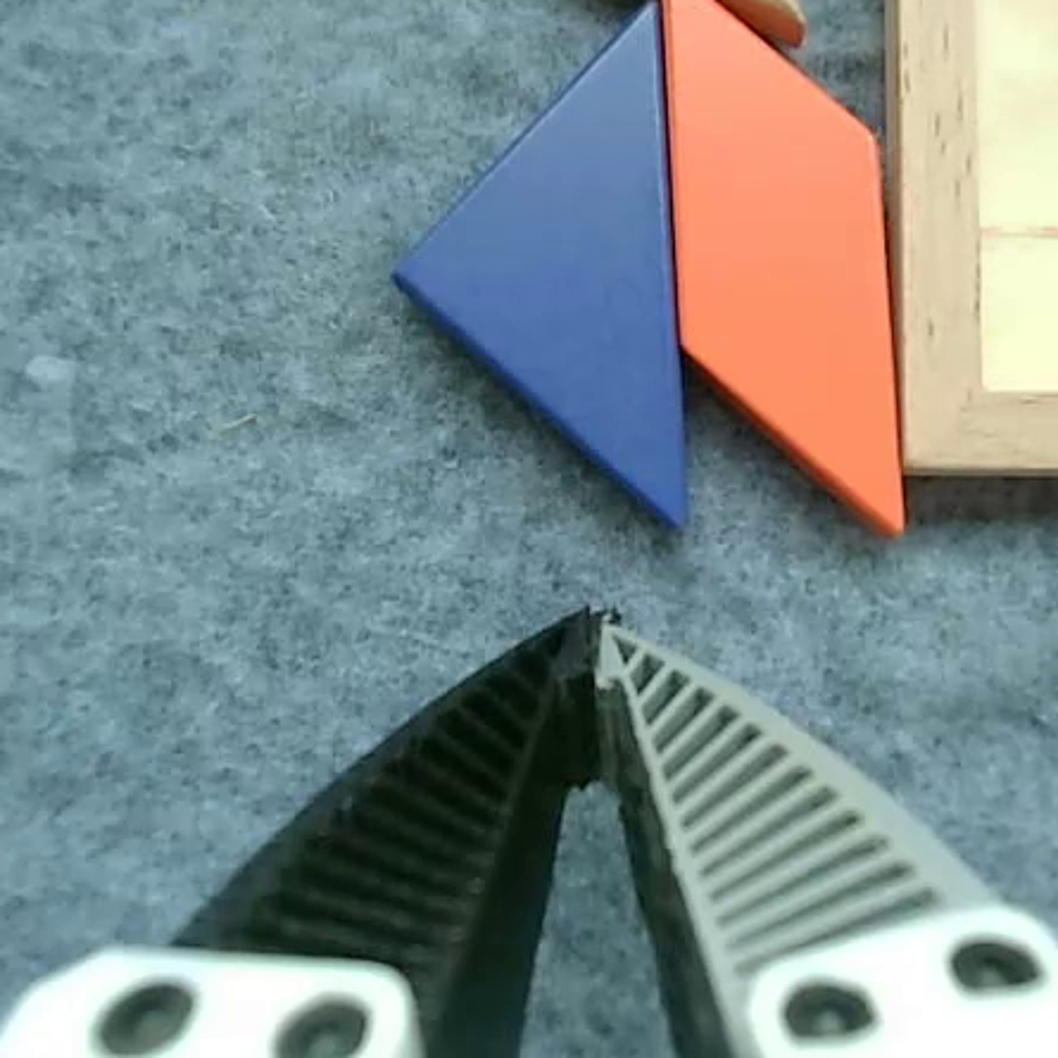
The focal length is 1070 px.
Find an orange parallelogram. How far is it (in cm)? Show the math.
Position in the image: (776, 165)
Edge pixels: (675, 258), (884, 243)
Span in pixels = sqrt((884 - 675)^2 + (258 - 243)^2) = 210 px
Physical span: about 2.5 cm
Depth = focal length * physical span / span in pixels = 1070 * 2.5 / 210 = 12.7 cm
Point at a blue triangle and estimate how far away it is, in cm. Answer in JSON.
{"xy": [548, 267], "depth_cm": 12.7}
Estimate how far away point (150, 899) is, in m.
0.132
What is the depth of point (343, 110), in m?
0.139
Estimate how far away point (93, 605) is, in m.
0.135
